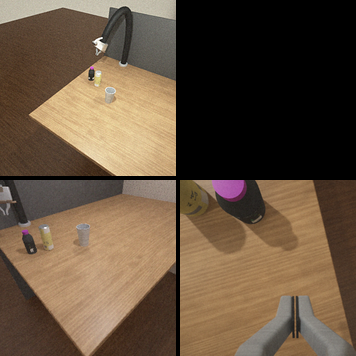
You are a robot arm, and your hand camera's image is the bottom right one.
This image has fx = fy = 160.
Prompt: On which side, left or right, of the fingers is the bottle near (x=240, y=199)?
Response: left

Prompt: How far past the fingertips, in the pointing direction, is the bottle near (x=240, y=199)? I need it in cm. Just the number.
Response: 9.7

